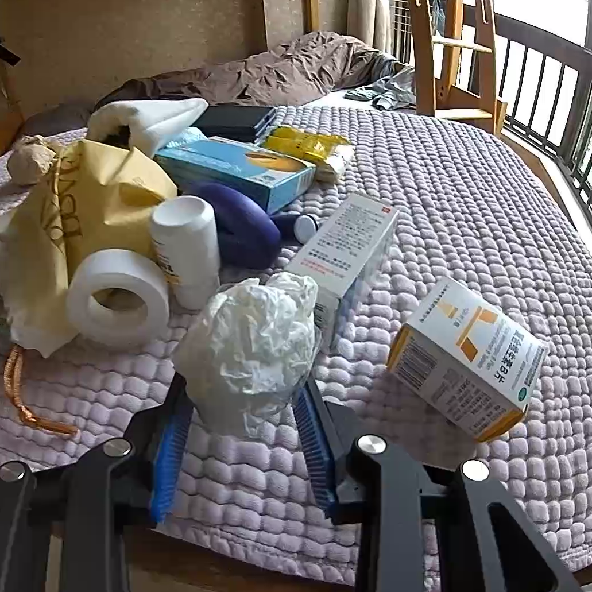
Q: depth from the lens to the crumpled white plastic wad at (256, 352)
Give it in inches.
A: Roughly 3.6 in
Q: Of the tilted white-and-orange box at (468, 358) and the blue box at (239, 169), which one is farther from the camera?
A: The blue box
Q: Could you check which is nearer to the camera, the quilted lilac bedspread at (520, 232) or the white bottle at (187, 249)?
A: The white bottle
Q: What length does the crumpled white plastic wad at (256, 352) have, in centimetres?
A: Roughly 5.2 cm
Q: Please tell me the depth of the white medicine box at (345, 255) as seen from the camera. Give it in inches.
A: Roughly 5.6 in
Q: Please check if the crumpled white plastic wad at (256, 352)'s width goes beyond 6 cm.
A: No
